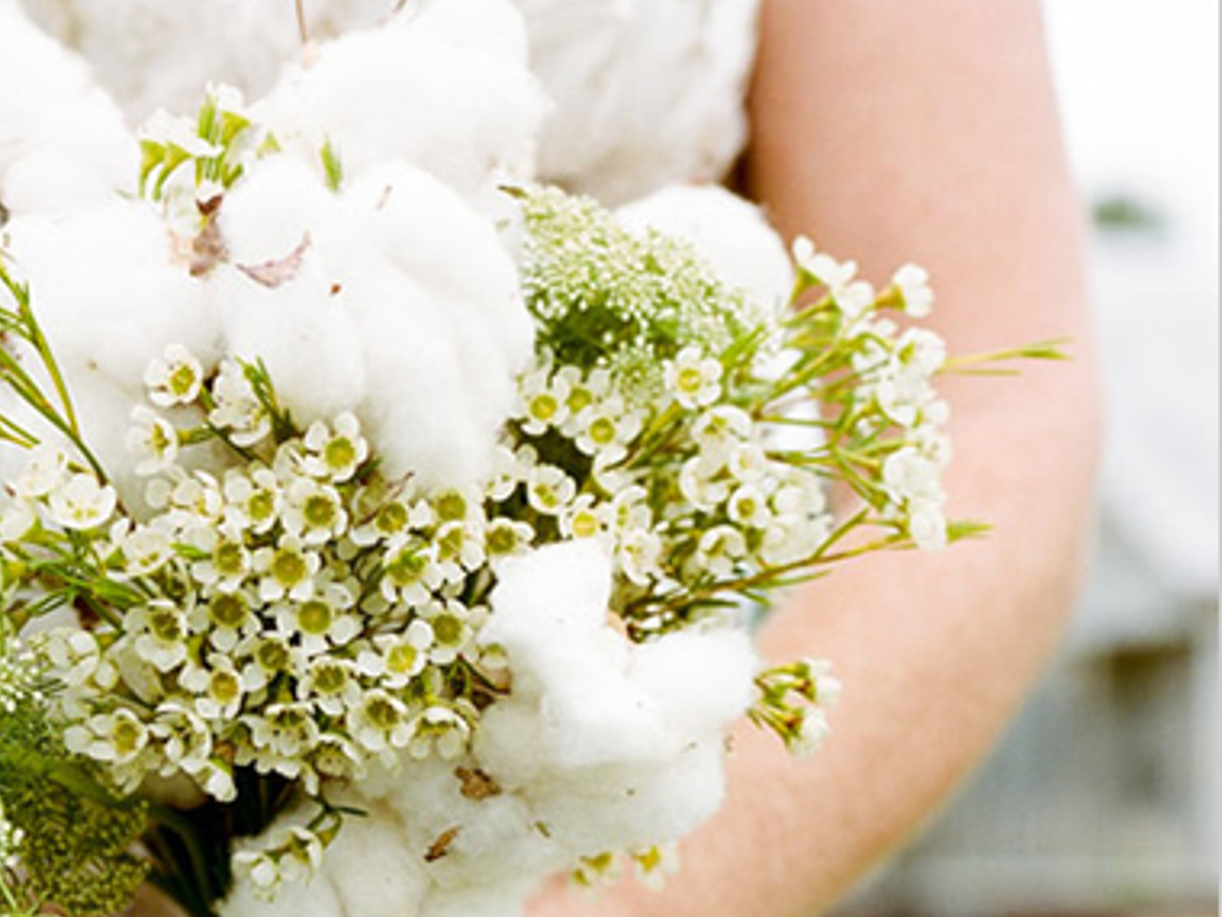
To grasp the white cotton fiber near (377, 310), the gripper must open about 95mm.
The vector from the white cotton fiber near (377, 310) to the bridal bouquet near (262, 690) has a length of 106mm.
